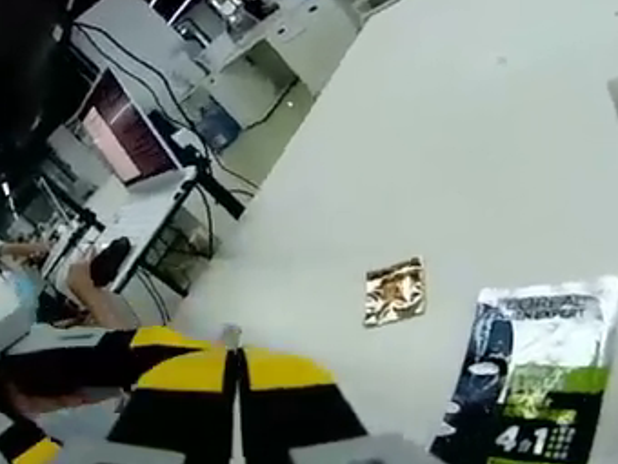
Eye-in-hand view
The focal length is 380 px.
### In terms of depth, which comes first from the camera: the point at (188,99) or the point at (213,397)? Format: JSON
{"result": "point at (213,397)"}

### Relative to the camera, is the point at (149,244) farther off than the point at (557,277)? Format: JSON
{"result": true}

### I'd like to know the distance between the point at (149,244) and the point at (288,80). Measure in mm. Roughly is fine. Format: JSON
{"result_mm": 3677}

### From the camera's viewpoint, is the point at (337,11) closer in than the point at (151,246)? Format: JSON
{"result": false}

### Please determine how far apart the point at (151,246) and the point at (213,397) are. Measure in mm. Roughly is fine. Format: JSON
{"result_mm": 554}

